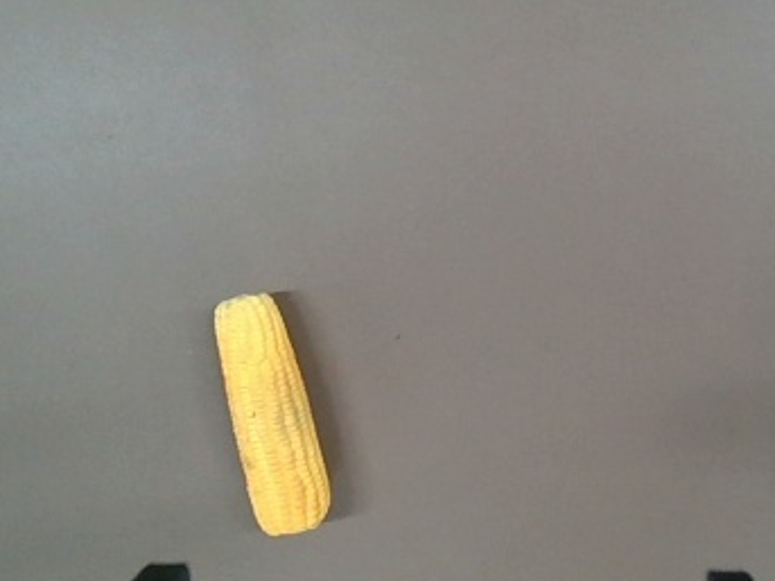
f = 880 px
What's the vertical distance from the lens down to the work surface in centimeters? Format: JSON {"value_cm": 56.2}
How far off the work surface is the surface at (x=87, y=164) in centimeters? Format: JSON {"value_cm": 0.0}
